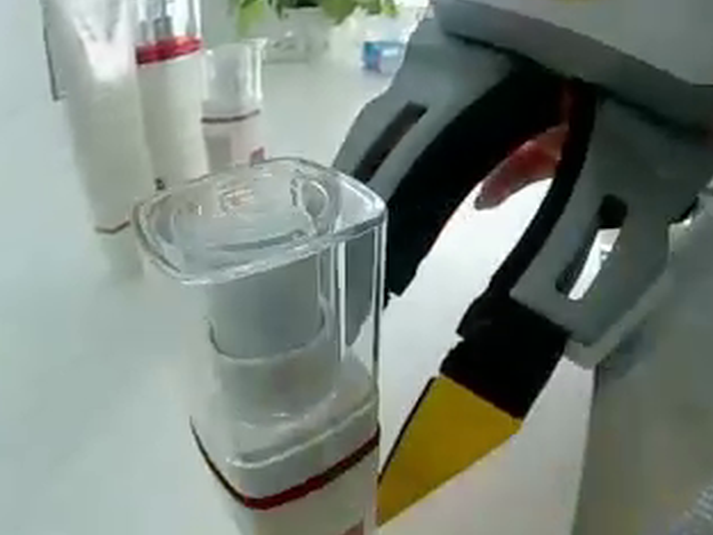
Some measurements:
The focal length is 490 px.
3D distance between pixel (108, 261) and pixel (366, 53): 74.4 centimetres
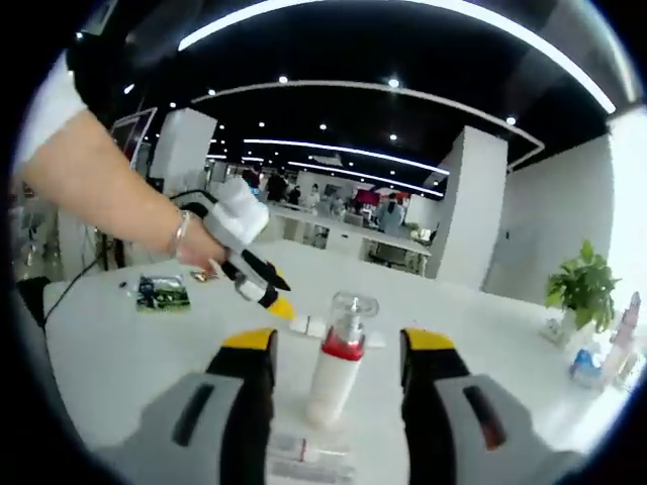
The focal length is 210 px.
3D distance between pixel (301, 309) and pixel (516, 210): 341.5 centimetres
